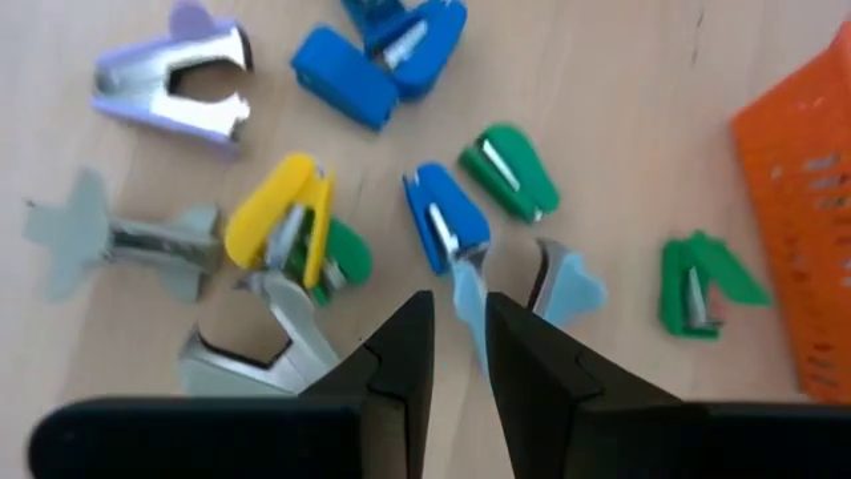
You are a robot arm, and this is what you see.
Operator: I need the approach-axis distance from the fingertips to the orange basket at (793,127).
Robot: about 6.6 cm
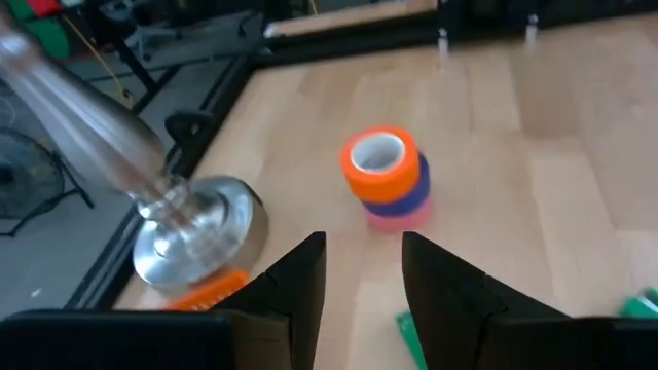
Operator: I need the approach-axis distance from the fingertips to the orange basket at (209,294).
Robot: about 10.1 cm
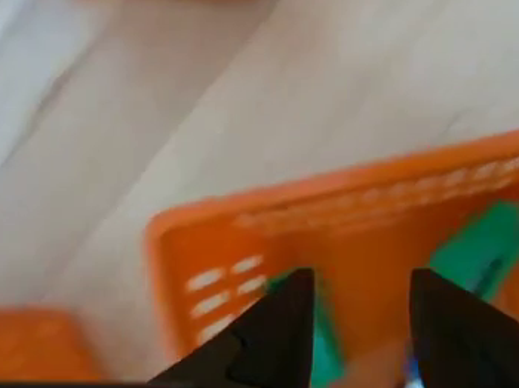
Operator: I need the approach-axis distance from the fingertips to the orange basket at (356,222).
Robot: about 5.5 cm
